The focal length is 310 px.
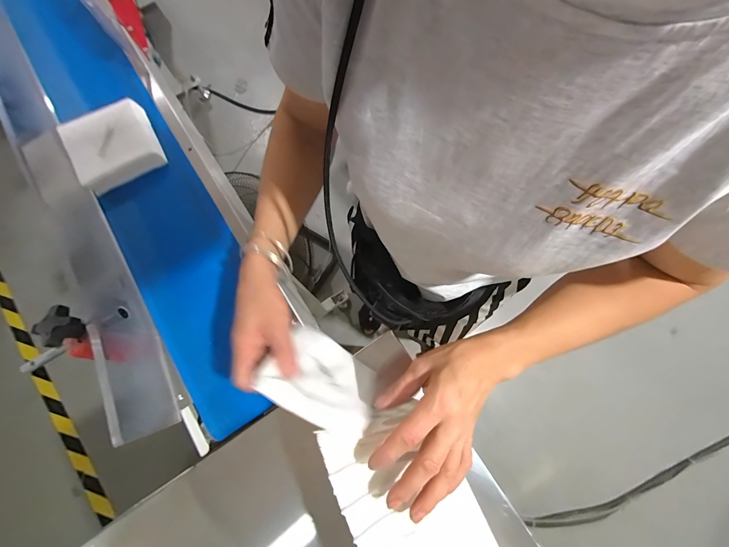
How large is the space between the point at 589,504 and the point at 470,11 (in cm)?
163.8

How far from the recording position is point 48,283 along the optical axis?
1222 millimetres

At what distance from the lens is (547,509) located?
1.17m

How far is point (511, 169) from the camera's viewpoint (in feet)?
0.63

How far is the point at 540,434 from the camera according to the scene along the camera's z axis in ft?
4.40

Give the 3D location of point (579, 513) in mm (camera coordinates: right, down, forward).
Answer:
(807, 901, 1153)

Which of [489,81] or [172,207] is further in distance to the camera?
[172,207]

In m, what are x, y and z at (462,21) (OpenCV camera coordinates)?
(0.048, -0.124, 0.151)

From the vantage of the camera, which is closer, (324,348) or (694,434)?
(324,348)

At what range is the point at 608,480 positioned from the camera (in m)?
1.20

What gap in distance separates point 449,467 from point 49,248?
1.66m

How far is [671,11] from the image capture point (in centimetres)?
11.5

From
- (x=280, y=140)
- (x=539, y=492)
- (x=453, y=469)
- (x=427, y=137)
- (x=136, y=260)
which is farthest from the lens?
(x=539, y=492)

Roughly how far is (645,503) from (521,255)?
79.90 inches

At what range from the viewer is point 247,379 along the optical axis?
0.31 metres

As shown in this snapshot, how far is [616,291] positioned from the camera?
0.29 metres

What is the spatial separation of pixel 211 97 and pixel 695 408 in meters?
2.61

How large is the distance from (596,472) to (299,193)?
1.59m

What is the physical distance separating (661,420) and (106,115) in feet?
6.74

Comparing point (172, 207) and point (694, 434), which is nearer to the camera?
point (172, 207)

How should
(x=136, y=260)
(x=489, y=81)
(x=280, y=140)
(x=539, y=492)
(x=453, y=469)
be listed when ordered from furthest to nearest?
(x=539, y=492)
(x=136, y=260)
(x=280, y=140)
(x=453, y=469)
(x=489, y=81)

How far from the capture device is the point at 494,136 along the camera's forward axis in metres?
0.18

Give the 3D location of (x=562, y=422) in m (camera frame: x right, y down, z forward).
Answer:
(0.871, 0.653, 1.348)
